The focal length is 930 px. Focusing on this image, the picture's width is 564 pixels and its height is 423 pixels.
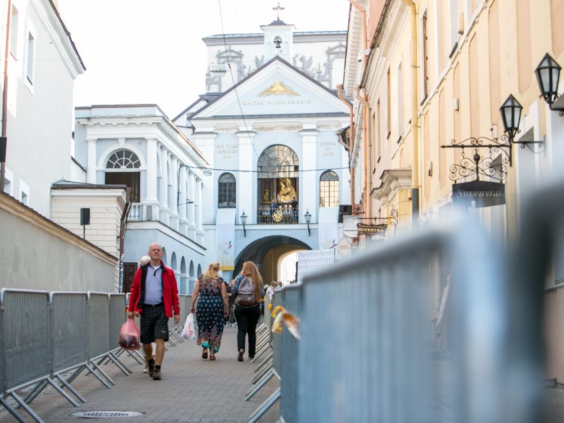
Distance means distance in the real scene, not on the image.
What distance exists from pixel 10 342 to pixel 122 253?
92.2 ft

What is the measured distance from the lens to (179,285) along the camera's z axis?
155 feet

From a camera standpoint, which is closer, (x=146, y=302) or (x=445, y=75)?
(x=146, y=302)

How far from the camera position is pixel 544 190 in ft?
4.03

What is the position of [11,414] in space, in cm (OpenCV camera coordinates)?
(-215, 161, 741)

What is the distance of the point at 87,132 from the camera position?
43.3 meters

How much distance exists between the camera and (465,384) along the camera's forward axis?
1.41 m

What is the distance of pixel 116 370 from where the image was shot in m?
13.4

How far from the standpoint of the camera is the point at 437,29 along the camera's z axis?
15682mm

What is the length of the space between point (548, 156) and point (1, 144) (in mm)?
14823

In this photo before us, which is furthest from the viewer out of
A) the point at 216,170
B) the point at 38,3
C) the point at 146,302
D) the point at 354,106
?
the point at 216,170

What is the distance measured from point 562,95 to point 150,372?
6190mm

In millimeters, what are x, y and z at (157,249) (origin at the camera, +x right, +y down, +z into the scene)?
(-1515, 460, 11366)

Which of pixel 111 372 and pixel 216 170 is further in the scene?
pixel 216 170

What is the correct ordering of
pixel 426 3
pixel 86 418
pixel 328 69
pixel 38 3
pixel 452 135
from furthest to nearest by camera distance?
pixel 328 69 > pixel 38 3 > pixel 426 3 > pixel 452 135 > pixel 86 418

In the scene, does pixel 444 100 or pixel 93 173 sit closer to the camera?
pixel 444 100

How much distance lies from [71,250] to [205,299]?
5.57 metres

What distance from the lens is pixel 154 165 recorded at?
4221 centimetres

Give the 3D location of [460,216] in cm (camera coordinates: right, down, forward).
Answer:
(27, 1, 141)

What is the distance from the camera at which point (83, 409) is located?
28.5 ft

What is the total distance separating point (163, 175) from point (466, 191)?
34.3 m

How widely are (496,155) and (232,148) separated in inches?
1807

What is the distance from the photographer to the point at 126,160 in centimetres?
4334
